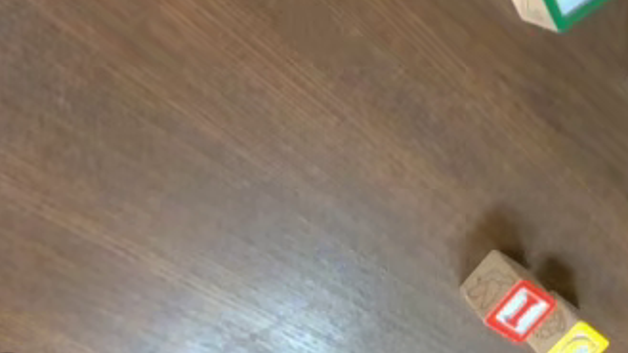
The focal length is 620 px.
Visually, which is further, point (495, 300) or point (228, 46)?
point (495, 300)

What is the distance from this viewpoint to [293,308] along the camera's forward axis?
31.5 centimetres

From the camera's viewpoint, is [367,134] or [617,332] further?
[617,332]

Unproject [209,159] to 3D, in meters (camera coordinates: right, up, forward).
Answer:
(-0.045, 0.008, 0.274)

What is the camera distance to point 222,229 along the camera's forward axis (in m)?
0.29

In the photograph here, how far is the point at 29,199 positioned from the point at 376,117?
0.15m

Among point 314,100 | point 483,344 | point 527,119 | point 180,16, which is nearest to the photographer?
point 180,16

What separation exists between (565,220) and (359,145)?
0.420ft

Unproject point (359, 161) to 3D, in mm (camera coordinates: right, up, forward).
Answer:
(22, 7, 288)

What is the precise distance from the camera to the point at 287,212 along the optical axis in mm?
292

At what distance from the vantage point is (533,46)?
282 millimetres

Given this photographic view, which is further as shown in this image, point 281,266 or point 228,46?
point 281,266

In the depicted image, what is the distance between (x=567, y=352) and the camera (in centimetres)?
32.6

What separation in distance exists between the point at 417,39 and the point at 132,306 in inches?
7.10

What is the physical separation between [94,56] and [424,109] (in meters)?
0.14

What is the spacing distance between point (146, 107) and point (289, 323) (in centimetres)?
13.2

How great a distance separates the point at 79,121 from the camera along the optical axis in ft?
0.84

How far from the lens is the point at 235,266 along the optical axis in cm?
29.8

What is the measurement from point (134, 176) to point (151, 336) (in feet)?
0.28

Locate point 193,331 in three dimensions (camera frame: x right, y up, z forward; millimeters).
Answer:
(-59, -76, 309)

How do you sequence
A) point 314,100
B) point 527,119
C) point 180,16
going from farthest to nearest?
1. point 527,119
2. point 314,100
3. point 180,16

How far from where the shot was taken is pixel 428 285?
1.072ft

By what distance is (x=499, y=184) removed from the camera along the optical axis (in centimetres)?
30.9
